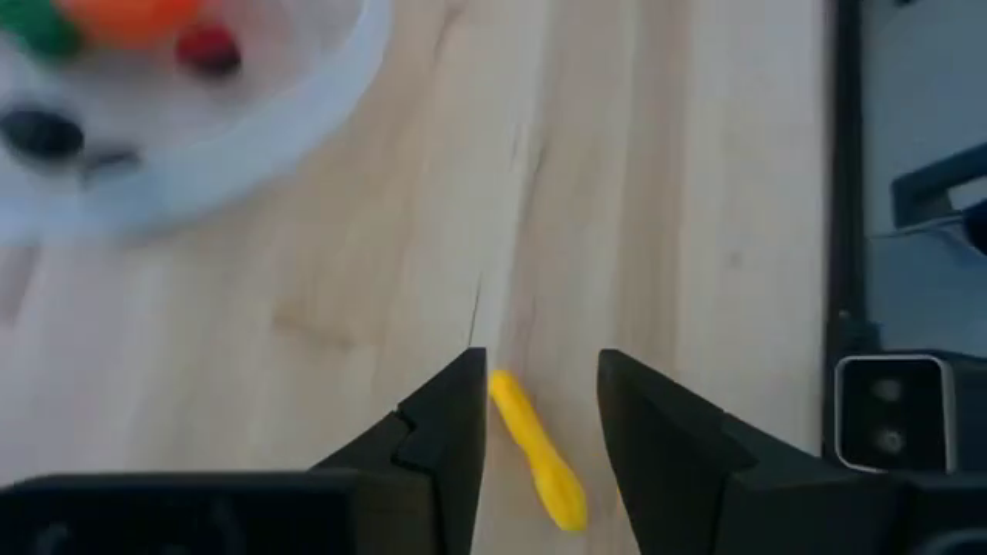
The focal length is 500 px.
**Question:** With the small red berry near x=207, y=48 as the reference, is the dark round berry near x=42, y=136 to its left or right in the image?
a. left b. right
**Answer:** a.

**Question:** Which direction on screen, down or up, brings the small red berry near x=207, y=48 to the dark round berry near x=42, y=136?
a. down b. up
**Answer:** a.

